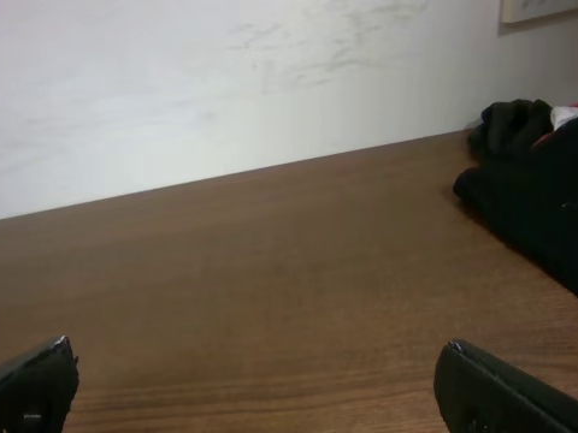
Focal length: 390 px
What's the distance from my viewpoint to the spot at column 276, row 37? 53.9 centimetres
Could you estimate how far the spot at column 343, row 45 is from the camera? 55.3 centimetres
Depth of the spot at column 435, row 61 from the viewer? 57.5 centimetres
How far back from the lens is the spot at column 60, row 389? 8.4 centimetres
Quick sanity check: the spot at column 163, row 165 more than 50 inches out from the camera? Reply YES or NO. NO
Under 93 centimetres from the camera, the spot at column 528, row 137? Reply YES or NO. YES
